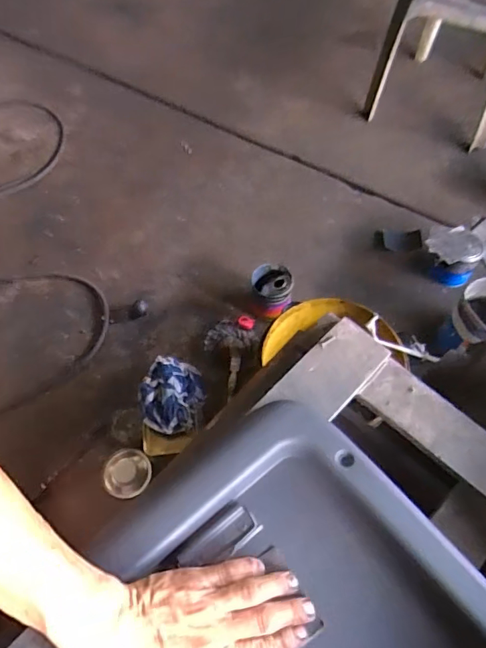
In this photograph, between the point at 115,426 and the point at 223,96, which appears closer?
the point at 115,426

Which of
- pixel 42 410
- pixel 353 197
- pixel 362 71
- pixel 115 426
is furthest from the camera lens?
pixel 362 71

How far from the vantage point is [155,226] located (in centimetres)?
139.0

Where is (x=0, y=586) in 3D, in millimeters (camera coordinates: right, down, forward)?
(-153, 165, 303)

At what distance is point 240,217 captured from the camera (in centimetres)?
136.6

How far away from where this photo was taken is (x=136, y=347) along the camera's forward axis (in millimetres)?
1219

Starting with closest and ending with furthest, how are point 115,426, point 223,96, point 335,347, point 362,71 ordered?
point 335,347, point 115,426, point 362,71, point 223,96

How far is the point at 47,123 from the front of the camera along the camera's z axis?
64.39 inches

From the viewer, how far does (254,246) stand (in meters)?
1.32

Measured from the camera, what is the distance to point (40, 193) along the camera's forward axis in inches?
57.57

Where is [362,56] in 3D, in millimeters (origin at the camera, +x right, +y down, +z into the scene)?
(384, -860, 1549)

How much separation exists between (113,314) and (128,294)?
0.218 feet

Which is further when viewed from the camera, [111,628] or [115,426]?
[115,426]

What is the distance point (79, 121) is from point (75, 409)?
0.98 metres

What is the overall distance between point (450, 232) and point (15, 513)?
47.27 inches

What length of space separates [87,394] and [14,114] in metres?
1.03

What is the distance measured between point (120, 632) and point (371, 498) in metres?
0.22

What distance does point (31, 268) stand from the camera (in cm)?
133.2

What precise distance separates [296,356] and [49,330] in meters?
0.95

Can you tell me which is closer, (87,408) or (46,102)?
(87,408)

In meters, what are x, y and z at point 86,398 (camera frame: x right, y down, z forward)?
(-0.411, 0.196, 1.262)

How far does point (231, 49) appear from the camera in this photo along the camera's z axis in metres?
1.68

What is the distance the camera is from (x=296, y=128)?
67.84 inches
